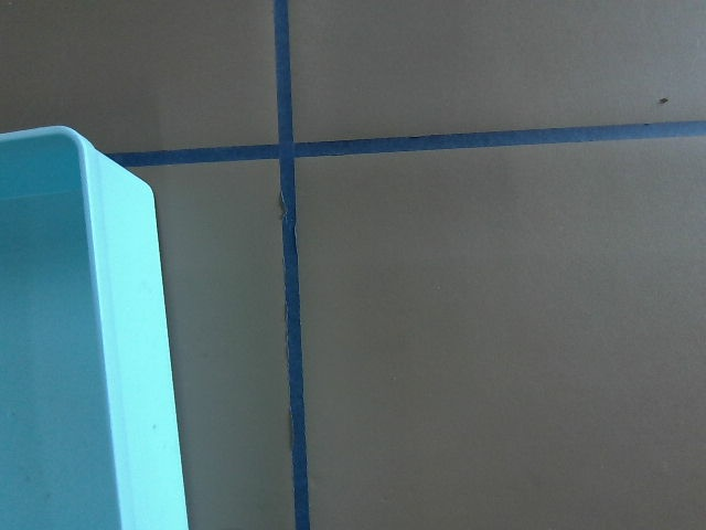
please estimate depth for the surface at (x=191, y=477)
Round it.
35 cm
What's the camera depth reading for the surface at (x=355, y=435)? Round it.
35 cm
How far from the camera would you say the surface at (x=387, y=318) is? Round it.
35 cm
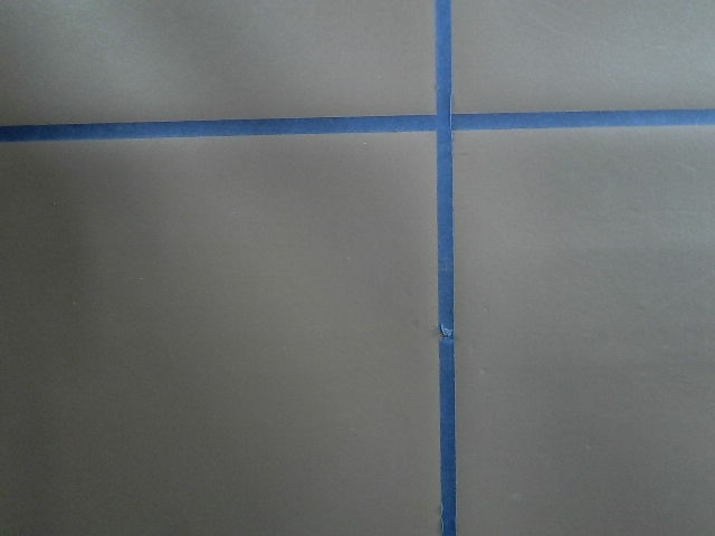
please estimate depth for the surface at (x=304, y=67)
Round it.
33 cm
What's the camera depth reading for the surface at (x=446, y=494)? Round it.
34 cm
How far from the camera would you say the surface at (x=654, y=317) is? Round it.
34 cm
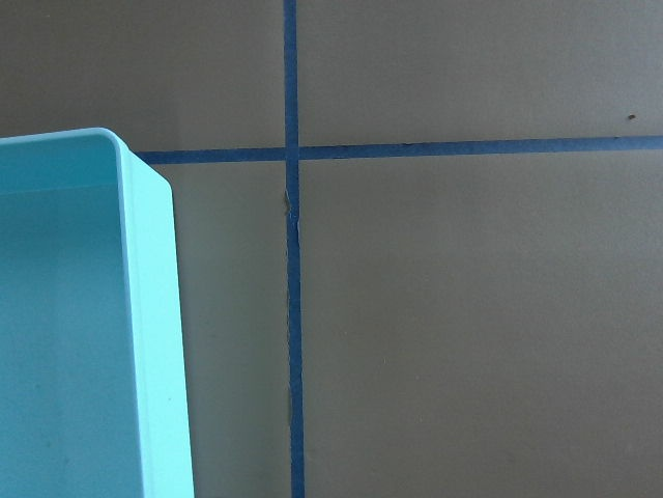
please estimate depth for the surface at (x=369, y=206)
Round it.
37 cm
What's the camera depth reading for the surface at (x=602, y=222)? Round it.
36 cm
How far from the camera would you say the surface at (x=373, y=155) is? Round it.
37 cm
